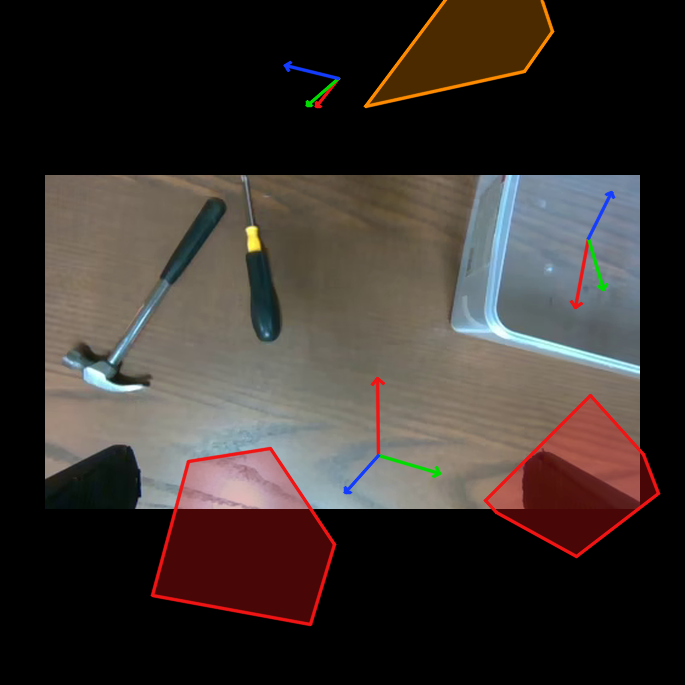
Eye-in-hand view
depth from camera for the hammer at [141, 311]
32.7 cm
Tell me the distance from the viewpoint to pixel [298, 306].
34.6 cm
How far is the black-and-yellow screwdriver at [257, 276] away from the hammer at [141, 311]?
10.2 cm
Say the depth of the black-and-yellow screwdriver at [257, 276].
33.0 cm
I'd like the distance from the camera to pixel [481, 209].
33.5 cm
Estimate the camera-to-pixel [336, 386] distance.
34.7 cm
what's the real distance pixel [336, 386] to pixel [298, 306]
7.7 cm
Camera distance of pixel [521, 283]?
37.2 cm
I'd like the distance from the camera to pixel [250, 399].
33.7 cm
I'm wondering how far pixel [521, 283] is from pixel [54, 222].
41.8 cm
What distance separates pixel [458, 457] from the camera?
35.7 cm
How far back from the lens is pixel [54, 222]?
32.3 cm
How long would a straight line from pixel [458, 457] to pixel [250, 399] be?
19.1 cm
